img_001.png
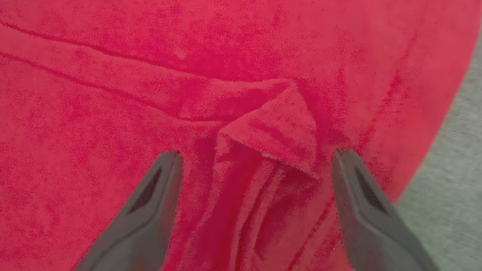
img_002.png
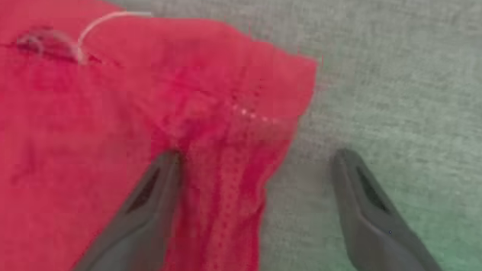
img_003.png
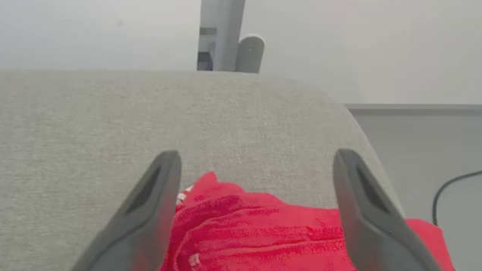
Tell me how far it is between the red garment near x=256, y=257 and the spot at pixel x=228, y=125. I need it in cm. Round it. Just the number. 17
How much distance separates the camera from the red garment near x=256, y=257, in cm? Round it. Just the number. 22
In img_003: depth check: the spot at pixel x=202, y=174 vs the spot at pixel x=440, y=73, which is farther spot at pixel x=440, y=73
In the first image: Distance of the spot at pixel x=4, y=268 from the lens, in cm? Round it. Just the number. 13
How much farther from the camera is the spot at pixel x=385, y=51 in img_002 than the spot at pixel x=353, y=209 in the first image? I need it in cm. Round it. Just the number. 2
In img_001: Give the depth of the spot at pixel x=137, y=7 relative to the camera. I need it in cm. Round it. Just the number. 14
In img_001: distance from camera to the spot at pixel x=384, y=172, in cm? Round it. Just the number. 12
